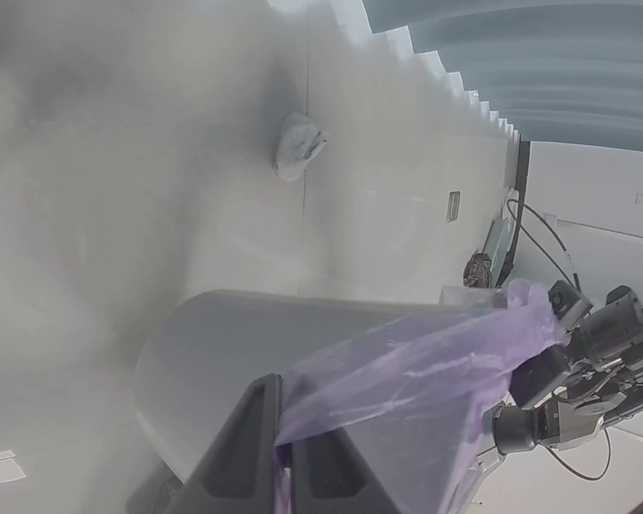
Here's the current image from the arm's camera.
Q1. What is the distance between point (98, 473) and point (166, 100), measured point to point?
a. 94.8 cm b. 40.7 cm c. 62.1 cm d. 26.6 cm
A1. c. 62.1 cm

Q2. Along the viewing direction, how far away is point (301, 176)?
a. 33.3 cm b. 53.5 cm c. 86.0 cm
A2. b. 53.5 cm

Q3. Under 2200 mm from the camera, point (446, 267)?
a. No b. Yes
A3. b. Yes

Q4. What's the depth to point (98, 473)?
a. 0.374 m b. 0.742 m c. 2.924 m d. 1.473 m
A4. a. 0.374 m

